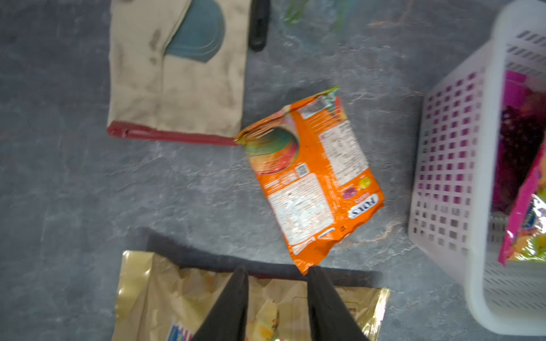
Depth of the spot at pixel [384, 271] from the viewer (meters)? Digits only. 0.256
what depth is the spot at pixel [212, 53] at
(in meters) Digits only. 0.211
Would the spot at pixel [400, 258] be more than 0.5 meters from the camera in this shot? No.
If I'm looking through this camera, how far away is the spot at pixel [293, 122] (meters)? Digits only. 0.211
